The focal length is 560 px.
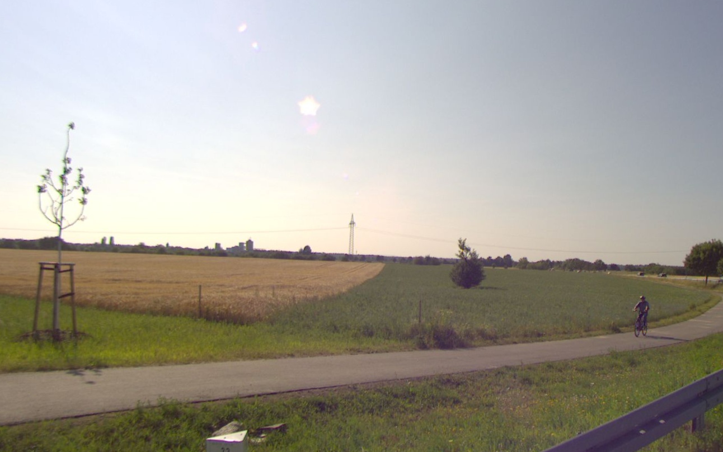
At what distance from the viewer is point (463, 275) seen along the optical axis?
240ft

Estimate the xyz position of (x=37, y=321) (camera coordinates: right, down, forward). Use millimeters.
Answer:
(-9385, 2728, 16867)

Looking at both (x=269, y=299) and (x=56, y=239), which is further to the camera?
(x=269, y=299)

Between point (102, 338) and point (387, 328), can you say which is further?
point (387, 328)

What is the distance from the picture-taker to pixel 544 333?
2080 centimetres

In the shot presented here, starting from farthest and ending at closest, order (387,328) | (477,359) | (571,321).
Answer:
(571,321) → (387,328) → (477,359)

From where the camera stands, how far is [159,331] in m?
15.4

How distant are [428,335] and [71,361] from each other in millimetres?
9233

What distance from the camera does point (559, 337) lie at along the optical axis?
20086 mm

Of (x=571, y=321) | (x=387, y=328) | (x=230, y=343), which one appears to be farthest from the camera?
(x=571, y=321)

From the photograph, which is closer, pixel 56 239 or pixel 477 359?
pixel 477 359

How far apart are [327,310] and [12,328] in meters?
10.6

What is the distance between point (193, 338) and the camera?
47.8 feet

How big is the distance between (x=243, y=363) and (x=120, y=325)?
6560 millimetres

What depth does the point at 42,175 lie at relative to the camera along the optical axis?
14097 millimetres

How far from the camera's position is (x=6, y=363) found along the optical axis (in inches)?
389

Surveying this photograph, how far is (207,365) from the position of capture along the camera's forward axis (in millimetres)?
10638

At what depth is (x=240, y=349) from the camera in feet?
41.6

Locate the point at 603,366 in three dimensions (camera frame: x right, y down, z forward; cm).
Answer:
(598, 332, 1311)

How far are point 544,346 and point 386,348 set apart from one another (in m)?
5.82

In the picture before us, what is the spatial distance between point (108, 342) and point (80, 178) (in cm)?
390

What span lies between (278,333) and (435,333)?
465 centimetres

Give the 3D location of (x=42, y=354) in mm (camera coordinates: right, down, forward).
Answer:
(-6014, 2374, 10931)
